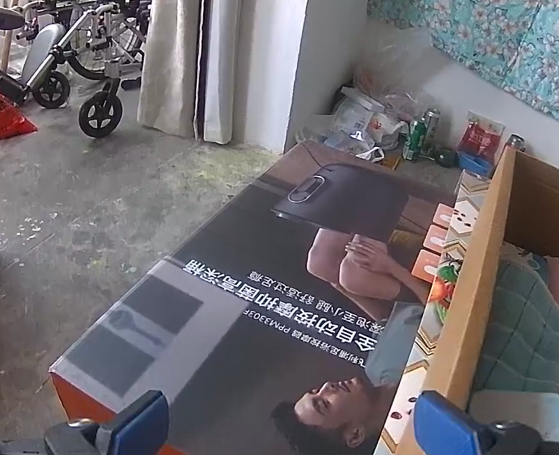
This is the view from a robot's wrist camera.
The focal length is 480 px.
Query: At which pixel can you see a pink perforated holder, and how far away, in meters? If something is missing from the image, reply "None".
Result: None
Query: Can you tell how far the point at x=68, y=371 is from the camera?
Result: about 0.341 metres
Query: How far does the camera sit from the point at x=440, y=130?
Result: about 1.829 metres
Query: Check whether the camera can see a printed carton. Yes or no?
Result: yes
